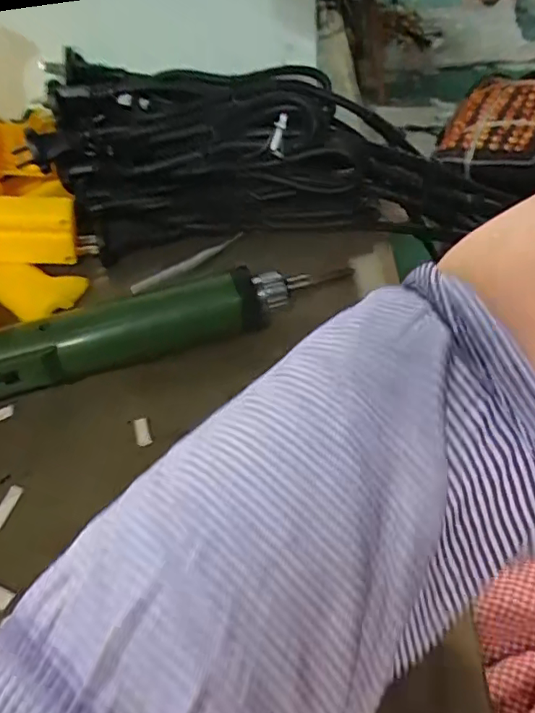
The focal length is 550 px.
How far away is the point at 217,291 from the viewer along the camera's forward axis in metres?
0.33

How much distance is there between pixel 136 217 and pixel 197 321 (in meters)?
0.13

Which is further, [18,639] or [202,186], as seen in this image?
[202,186]

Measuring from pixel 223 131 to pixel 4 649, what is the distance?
36.6 cm

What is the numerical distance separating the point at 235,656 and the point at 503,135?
1.10 meters

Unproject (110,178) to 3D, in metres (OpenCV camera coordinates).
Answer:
(-0.119, -0.135, 0.419)

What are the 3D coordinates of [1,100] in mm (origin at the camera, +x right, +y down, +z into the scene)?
(-211, -202, 436)

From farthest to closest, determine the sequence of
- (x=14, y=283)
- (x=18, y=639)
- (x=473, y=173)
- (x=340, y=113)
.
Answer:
(x=473, y=173) → (x=340, y=113) → (x=14, y=283) → (x=18, y=639)

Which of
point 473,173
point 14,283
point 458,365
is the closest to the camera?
point 458,365

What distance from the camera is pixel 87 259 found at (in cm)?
41.4

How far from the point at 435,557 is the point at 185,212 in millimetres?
331

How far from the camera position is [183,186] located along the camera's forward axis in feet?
1.36

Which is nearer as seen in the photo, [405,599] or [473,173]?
[405,599]

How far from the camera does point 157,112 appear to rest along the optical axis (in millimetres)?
419

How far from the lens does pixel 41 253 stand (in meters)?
0.39

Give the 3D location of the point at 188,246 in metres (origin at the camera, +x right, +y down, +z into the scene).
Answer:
(-0.060, -0.084, 0.419)

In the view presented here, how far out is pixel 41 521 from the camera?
288 millimetres

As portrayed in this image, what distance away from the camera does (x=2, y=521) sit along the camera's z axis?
28.6 cm

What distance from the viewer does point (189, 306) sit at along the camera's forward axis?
1.098 ft

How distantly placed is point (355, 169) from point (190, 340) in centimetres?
18.7

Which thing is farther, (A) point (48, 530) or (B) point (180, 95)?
(B) point (180, 95)

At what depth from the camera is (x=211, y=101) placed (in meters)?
0.41

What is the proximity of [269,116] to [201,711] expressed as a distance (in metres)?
0.37
